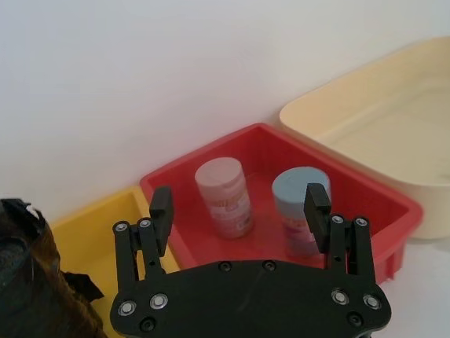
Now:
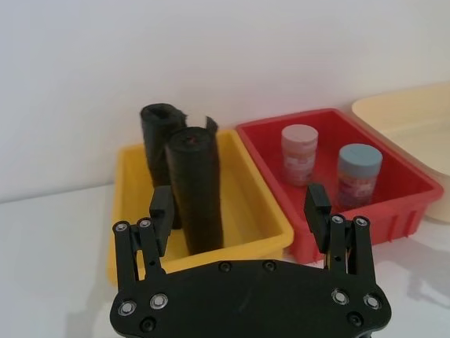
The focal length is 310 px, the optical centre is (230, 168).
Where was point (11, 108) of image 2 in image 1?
out of view
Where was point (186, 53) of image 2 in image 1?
[25, 104]
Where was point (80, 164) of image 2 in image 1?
out of view
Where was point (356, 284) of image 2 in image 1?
on the gripper
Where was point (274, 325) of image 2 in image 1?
on the gripper
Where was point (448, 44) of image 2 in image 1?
[366, 20]
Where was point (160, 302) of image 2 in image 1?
on the gripper
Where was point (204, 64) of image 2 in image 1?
[60, 112]
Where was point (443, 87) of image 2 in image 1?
[375, 68]
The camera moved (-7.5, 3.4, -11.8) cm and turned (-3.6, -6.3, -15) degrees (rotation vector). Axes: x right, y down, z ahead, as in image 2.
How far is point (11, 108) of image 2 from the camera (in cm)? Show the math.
Match in image 1: out of view, so can't triangulate
Estimated depth: about 37.9 cm
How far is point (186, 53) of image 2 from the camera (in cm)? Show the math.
Match in image 1: (25, 104)
Lens distortion: small
Corrected for the turn = (25, 104) rotated by (3.6, 6.3, 15) degrees = (92, 43)
Shift in x = 92 - 186 = -94 px
Pixels from centre = 92 - 230 = -138 px
Depth = (focal length * move right - pixels from centre * move ahead) / shift = (310 * (-7.5) - (-138) * (-11.8)) / (-94) = (-2325 - 1628.4) / (-94) = -3953.4 / (-94) = 42.1 cm
